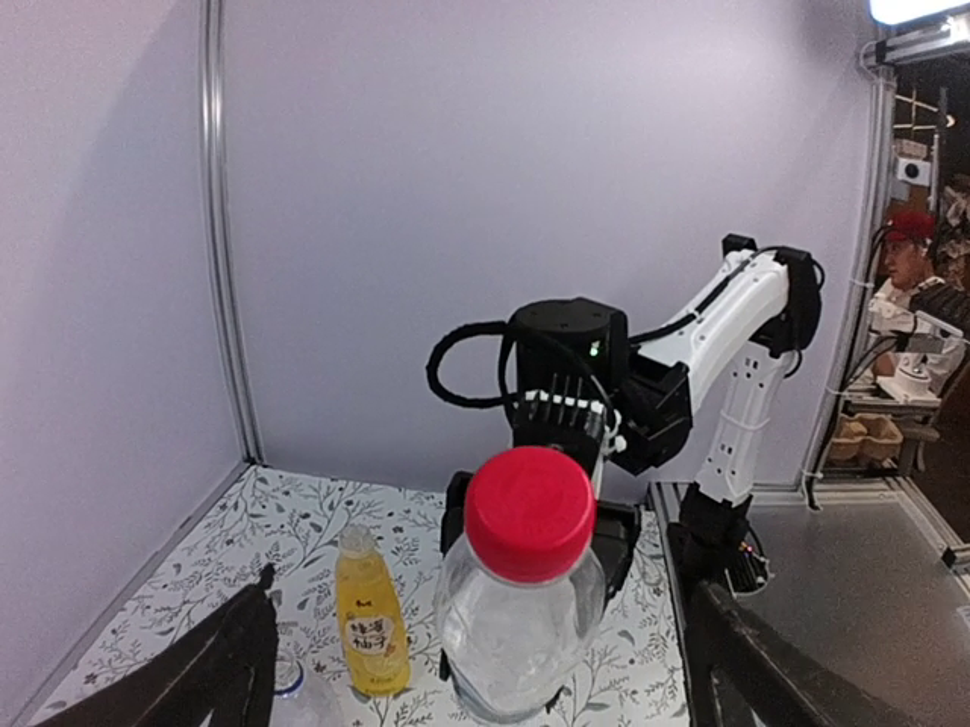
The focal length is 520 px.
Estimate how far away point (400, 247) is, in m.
0.754
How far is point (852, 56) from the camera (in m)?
0.536
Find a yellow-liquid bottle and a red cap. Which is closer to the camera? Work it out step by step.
Yellow-liquid bottle: at (369, 606), depth ≈ 41.3 cm
Red cap: at (531, 503), depth ≈ 11.9 cm
Depths: 11.9 < 41.3
Answer: red cap
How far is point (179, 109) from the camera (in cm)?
63.8
